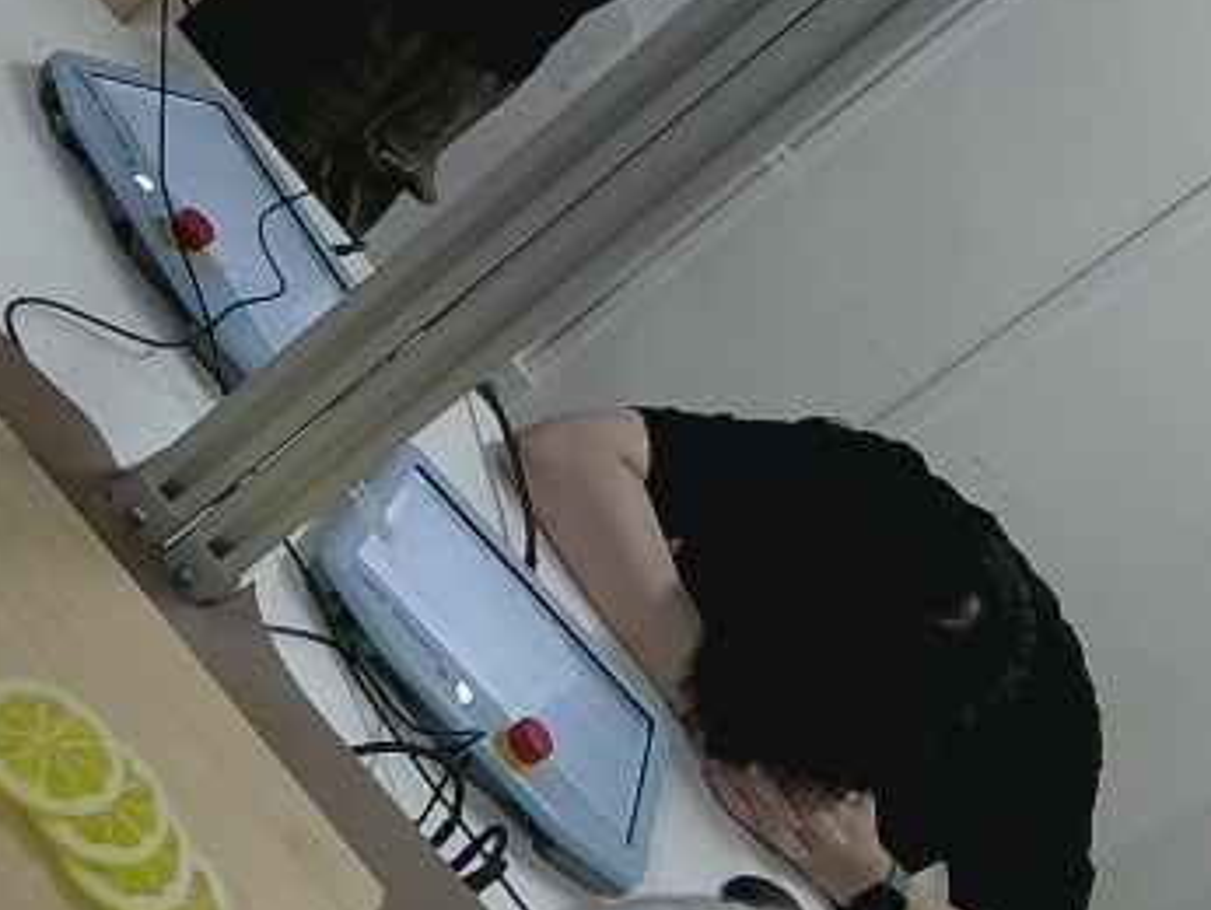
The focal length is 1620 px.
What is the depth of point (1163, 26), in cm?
233.0
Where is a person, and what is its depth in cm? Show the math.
Position in the image: (883, 635)
Endpoints: (717, 801), (1023, 556)
Span in the image = √((1023 - 717)² + (801 - 556)²) = 392 px
Physical span ≈ 31.7 cm
Depth = focal length · physical span / span in the image = 1620 · 31.7 / 392 = 131.0 cm
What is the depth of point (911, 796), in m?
1.405
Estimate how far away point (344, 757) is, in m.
0.717
